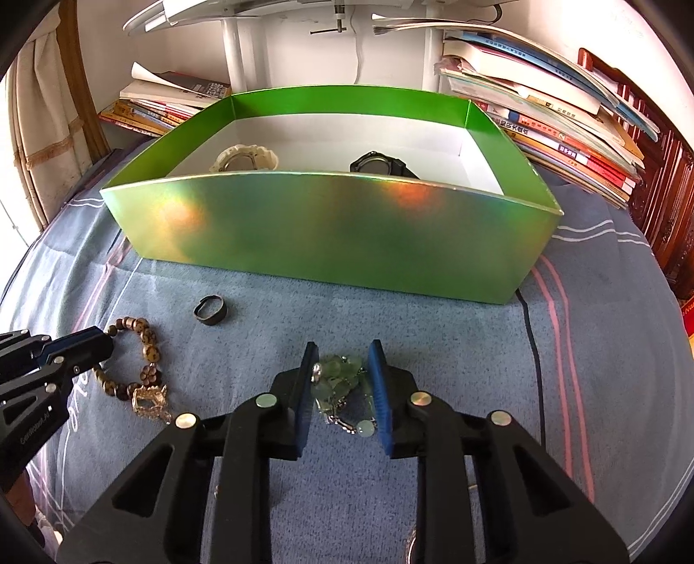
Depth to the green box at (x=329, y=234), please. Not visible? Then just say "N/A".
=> about 122 mm
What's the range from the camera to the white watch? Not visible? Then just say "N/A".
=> about 201 mm
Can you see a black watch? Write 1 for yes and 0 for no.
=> 1
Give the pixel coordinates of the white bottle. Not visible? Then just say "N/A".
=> N/A
